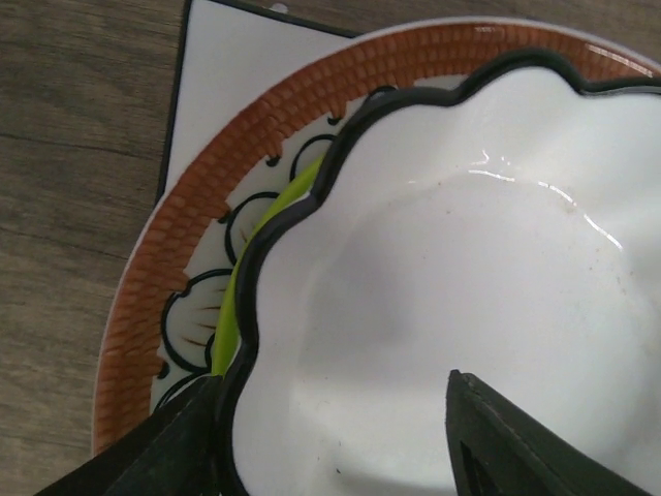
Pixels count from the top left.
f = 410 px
Question: Please give distance of the surface at (580,307) from the bowl at (465,258).
[a] 125 millimetres
[b] 69 millimetres
[c] 22 millimetres
[d] 39 millimetres
Answer: d

Question: I'm trying to tell which is farther from the camera, the bowl at (465,258) or the surface at (247,414).
[a] the surface at (247,414)
[b] the bowl at (465,258)
Answer: b

Question: From where the camera stands, is the surface at (580,307) or the surface at (101,51) closer?
[a] the surface at (580,307)
[b] the surface at (101,51)
Answer: a

Question: what is distance of the surface at (553,313) to the camera
[a] 58 millimetres
[b] 508 millimetres
[c] 120 millimetres
[d] 247 millimetres
Answer: c

Question: Is the separation between the surface at (230,229) and the camera under 45 millimetres?
[a] Yes
[b] No
Answer: b

Question: Estimate how far the surface at (101,51) lies from the surface at (419,205) in the physical scene.
[a] 136 millimetres
[b] 74 millimetres
Answer: a

Question: Length of the straight line joining the surface at (626,299) and the surface at (553,313)?
Answer: 24 millimetres

